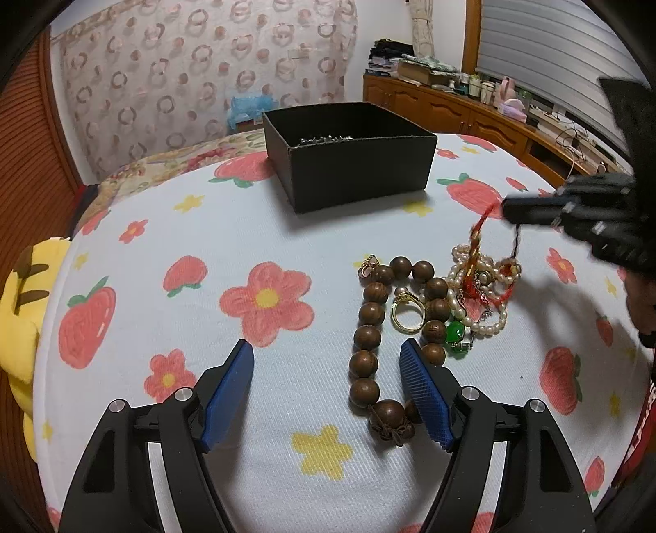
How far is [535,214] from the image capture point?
0.368ft

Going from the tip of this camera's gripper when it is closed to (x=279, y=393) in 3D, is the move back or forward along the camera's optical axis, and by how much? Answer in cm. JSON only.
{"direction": "back", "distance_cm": 2.0}

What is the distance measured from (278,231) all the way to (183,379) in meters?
0.119

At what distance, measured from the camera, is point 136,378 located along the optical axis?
0.355 ft

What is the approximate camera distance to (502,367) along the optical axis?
113mm

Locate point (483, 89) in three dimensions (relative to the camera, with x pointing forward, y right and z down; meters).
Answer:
(1.050, 1.011, -1.231)

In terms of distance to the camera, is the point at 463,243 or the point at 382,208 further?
the point at 382,208

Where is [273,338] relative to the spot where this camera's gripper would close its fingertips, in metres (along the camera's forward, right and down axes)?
(-0.001, -0.029, -0.003)

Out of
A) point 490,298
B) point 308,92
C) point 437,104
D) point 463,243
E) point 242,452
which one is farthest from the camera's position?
point 308,92

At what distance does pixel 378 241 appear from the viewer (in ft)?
0.572

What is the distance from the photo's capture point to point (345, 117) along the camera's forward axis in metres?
0.251

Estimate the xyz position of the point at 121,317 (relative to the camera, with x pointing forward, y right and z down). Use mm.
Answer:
(133, -146, 27)

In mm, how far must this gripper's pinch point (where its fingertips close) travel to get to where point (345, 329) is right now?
13

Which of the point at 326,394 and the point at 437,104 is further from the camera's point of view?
the point at 437,104

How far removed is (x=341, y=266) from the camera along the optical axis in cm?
16.0

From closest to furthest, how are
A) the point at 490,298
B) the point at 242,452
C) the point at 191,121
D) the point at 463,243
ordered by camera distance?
the point at 242,452 < the point at 490,298 < the point at 463,243 < the point at 191,121

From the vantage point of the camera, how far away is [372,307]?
128 mm

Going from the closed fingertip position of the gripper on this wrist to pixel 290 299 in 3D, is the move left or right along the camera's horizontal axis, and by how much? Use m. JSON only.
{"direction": "left", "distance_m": 0.022}

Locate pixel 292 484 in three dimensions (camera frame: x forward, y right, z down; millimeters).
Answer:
(83, -15, 90)

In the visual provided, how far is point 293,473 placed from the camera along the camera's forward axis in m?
0.086

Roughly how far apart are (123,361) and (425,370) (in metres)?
0.169

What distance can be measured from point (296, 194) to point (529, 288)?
0.630 ft

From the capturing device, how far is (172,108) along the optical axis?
4.175 ft

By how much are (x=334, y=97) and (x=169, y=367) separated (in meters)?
2.249

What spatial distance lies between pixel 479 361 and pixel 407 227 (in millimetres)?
111

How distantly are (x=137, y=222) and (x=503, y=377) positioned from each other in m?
0.329

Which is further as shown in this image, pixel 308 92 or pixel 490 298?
pixel 308 92
